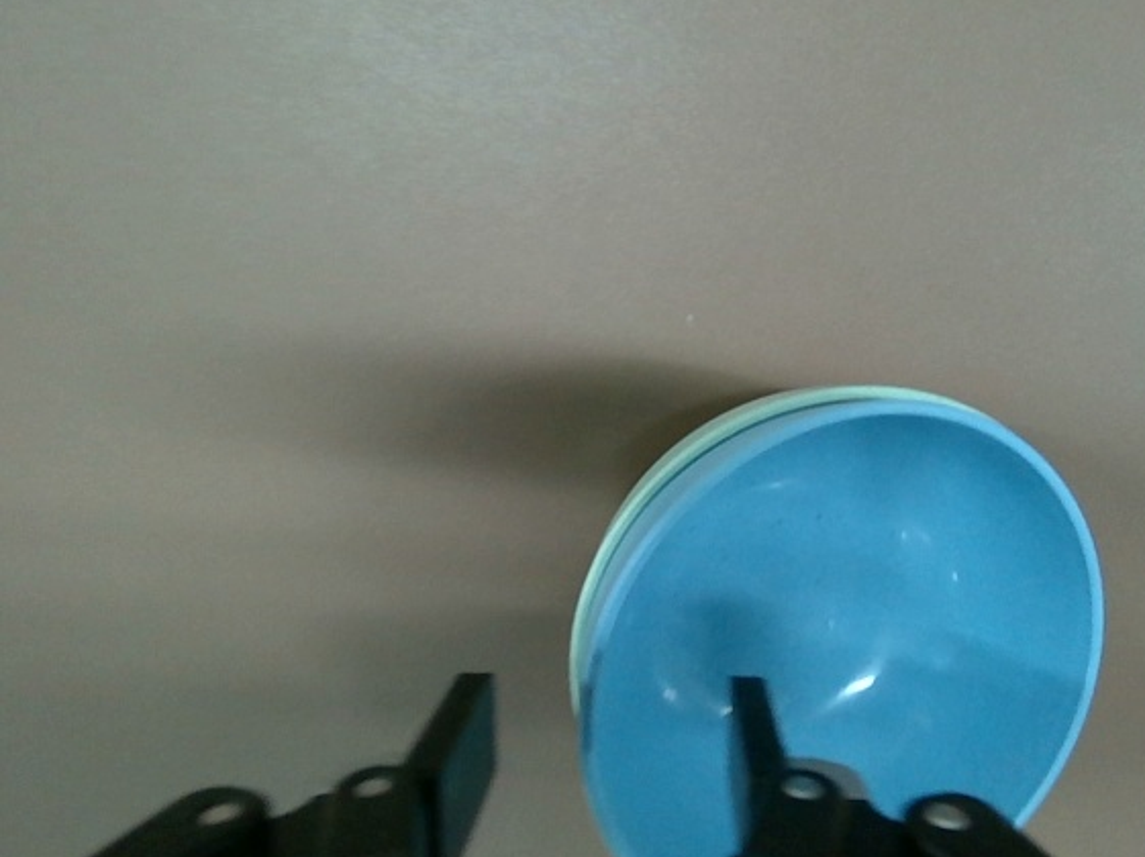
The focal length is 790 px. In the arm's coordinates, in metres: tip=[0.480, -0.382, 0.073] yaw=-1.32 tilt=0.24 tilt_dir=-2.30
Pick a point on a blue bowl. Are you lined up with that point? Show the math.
Blue bowl: at (878, 596)
Spot straight below the gripper: (606, 690)
Gap right in the image ≈ 0.075 m
Gap up in the image ≈ -0.001 m
Image right, in the arm's axes = (cos(yaw), sin(yaw)) = (cos(-1.32), sin(-1.32)) = (0.248, -0.969)
Image up, in the arm's axes = (-sin(yaw), cos(yaw)) = (0.969, 0.248)
Move = gap right × image right + gap up × image up = 0.075 × (0.248, -0.969) + (-0.001) × (0.969, 0.248) = (0.018, -0.073) m
Goal = tip + move = (0.480, -0.382) + (0.018, -0.073) = (0.498, -0.455) m
Distance to move = √(0.018² + (-0.073)²) = 0.075 m
Lined up (within 0.02 m)? 0.075 ≥ 0.02, so no
